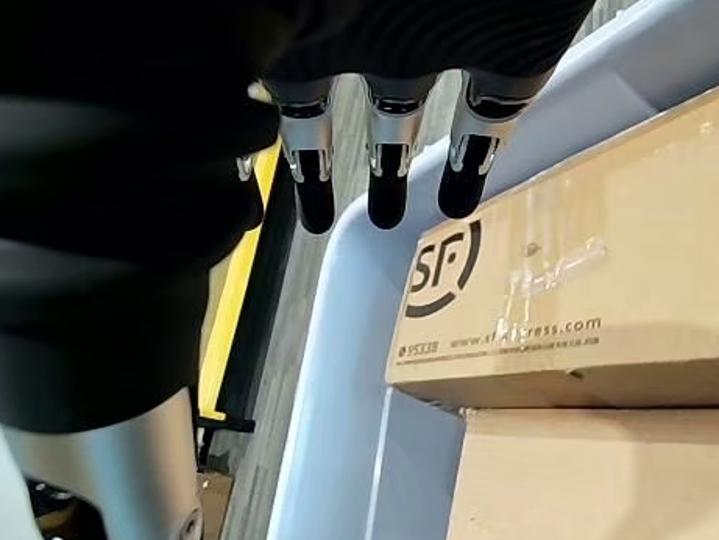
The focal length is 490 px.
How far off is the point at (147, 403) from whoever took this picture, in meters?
About 0.062 m.
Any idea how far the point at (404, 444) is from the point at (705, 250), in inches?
About 8.7 in.
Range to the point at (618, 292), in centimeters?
About 20.3 cm.
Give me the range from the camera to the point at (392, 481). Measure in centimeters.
About 32.3 cm.
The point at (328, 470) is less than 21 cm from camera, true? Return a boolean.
False
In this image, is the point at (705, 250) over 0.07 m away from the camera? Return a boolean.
True
